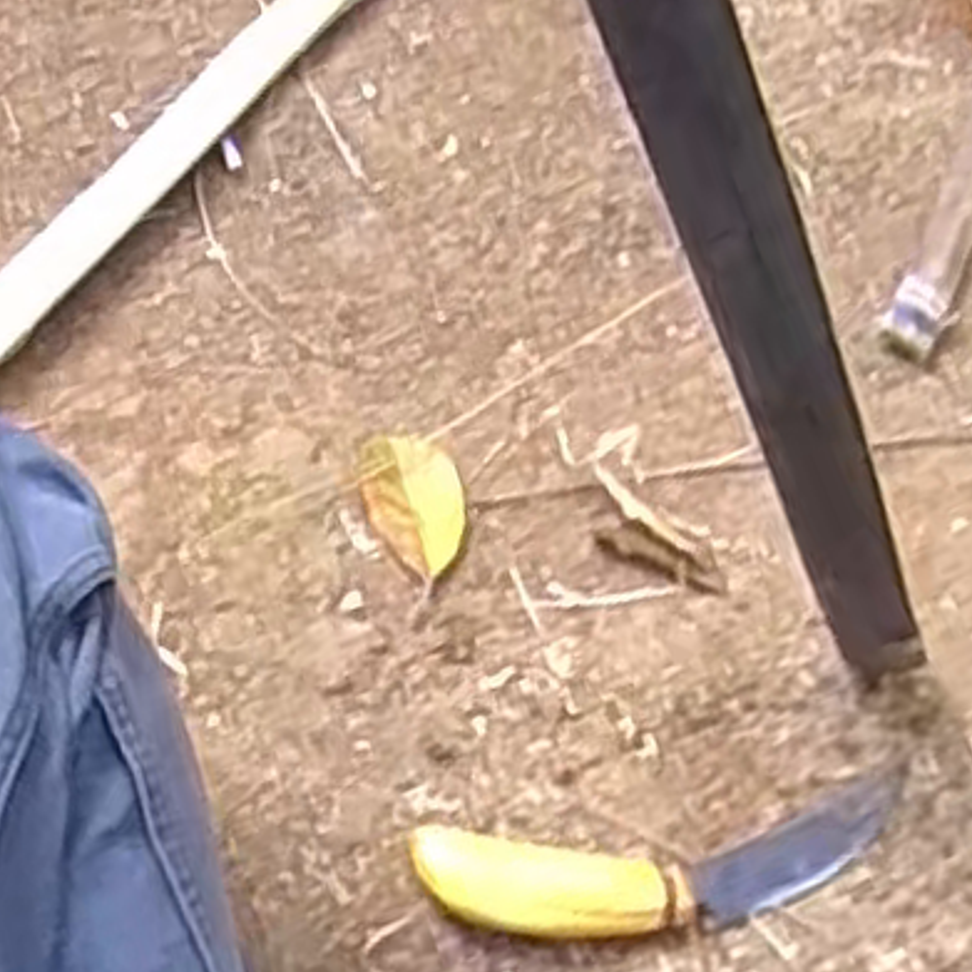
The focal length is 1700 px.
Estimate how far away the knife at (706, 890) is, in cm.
69.1
